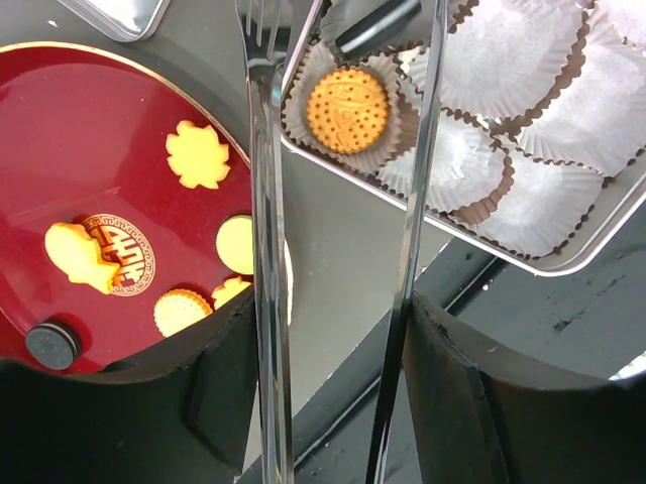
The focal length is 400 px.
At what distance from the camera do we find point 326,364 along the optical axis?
0.324 meters

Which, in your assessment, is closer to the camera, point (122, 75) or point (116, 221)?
point (122, 75)

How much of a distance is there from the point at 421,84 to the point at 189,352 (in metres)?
0.182

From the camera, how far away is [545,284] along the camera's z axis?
267mm

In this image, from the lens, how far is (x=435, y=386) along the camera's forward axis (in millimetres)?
94

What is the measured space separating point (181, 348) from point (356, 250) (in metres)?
0.204

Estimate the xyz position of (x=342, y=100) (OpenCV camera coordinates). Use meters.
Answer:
(0.008, -0.082, 0.225)

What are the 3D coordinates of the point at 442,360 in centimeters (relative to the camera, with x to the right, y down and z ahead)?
(2.6, 2.7, 8.8)

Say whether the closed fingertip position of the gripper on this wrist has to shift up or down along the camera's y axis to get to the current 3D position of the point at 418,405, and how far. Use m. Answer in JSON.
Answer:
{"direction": "down", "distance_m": 0.028}

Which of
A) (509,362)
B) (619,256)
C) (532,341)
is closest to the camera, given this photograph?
(509,362)

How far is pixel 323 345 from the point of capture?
0.317 m

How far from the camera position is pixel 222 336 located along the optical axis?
0.312 feet

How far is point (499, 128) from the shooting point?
0.685 ft

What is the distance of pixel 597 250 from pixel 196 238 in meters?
0.254

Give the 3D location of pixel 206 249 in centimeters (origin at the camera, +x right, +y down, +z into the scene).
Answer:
(-9.1, 0.5, 29.6)

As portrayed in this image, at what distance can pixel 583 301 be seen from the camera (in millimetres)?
265

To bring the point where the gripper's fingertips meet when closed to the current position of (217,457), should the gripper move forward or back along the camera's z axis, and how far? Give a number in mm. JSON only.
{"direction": "back", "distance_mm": 60}

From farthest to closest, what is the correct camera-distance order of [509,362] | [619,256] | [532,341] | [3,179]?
[3,179]
[532,341]
[619,256]
[509,362]

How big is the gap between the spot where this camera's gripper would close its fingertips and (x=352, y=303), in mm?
153

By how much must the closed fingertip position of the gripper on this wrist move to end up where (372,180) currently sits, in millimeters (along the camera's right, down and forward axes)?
(24, -54, 75)

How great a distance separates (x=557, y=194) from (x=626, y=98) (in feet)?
0.191

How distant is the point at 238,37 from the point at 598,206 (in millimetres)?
235

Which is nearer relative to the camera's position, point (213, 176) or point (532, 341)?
point (213, 176)

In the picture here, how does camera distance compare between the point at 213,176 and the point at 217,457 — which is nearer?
the point at 217,457

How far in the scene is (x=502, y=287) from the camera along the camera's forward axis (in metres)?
0.273

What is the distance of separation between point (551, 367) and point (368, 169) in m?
0.170

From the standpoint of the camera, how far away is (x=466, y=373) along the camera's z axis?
0.236 feet
